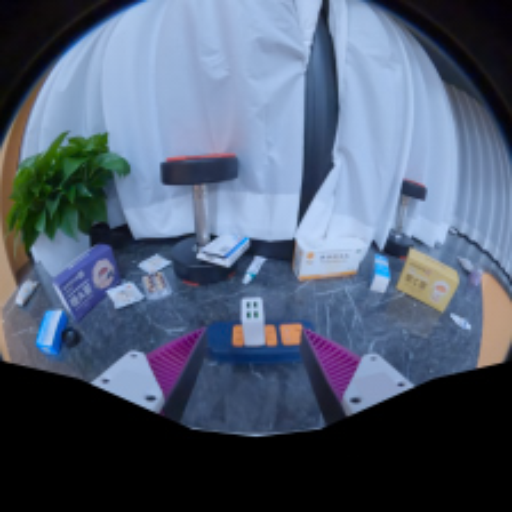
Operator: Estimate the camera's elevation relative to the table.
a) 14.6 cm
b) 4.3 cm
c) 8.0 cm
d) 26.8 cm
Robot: d) 26.8 cm
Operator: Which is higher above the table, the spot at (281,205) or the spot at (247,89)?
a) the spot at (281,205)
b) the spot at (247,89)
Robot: b) the spot at (247,89)
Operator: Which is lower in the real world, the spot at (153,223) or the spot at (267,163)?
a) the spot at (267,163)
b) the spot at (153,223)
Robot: b) the spot at (153,223)
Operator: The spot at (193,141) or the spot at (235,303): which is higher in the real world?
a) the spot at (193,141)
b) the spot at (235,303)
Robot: a) the spot at (193,141)
